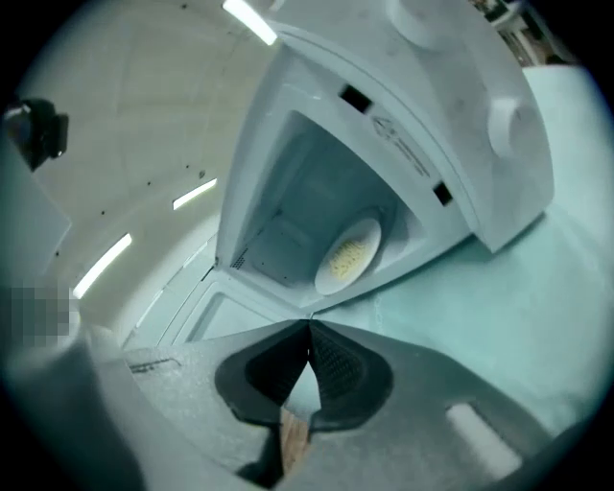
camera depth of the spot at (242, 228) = 0.186m.
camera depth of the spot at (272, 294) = 0.280m.
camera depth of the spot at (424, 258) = 0.140m.
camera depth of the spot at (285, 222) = 0.436m.
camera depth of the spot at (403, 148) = 0.081m.
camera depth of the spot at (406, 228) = 0.164m.
